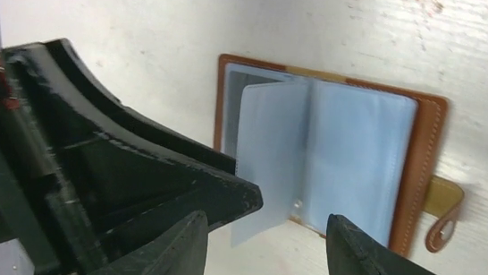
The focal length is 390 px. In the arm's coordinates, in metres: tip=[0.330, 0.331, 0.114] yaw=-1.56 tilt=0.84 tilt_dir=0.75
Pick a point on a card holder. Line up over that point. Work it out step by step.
Card holder: at (393, 141)
Spot straight below the gripper: (371, 163)
Gap right in the picture: about 0.011 m
Gap up in the picture: about 0.014 m
Picture right, in the arm's axes = (cos(yaw), sin(yaw)) = (cos(-1.56), sin(-1.56)) = (0.011, -1.000)
Picture up, in the arm's axes = (-sin(yaw), cos(yaw)) = (1.000, 0.011)
Move = gap right * picture right + gap up * picture up = 0.011 * (0.011, -1.000) + 0.014 * (1.000, 0.011) = (0.014, -0.011) m
New position = tip + move = (0.330, 0.331) + (0.014, -0.011) = (0.344, 0.320) m
Length of the move = sqrt(0.014^2 + (-0.011)^2) = 0.018 m
Lined up before moving (within 0.02 m)? 0.018 < 0.02, so yes
